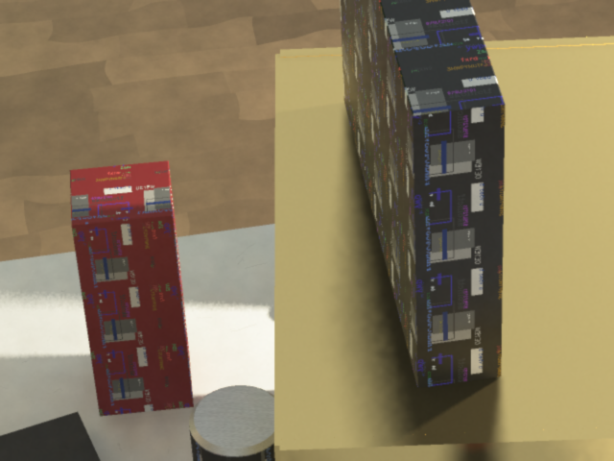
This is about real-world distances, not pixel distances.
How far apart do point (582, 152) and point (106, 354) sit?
47.0cm

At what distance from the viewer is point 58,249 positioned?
3.16 m

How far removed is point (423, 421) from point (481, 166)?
180 mm

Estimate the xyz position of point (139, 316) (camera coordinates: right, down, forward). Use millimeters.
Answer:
(-133, 68, 1870)

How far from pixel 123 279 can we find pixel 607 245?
1.479ft

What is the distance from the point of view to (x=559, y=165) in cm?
161.2

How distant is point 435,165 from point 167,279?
1.780 feet

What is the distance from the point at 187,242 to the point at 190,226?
3.560 ft

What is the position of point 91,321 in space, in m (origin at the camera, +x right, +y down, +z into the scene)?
(-0.171, 0.072, 1.869)

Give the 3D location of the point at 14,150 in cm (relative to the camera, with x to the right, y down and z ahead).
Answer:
(-41.1, -11.3, 331.7)

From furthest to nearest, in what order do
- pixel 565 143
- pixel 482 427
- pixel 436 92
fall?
1. pixel 565 143
2. pixel 482 427
3. pixel 436 92

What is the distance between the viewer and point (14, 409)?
76.82 inches

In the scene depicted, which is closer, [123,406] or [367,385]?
[367,385]

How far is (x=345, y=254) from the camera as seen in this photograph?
155.4 centimetres

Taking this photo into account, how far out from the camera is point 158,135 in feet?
10.91

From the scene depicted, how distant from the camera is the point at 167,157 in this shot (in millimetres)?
3291

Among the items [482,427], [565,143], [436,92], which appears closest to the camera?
[436,92]

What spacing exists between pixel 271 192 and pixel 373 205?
5.435 feet

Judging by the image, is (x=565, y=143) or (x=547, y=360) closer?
(x=547, y=360)

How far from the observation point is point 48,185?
3.26 meters

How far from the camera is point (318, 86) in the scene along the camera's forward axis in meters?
1.69

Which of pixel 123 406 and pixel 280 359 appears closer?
pixel 280 359

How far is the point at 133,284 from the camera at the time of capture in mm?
1847
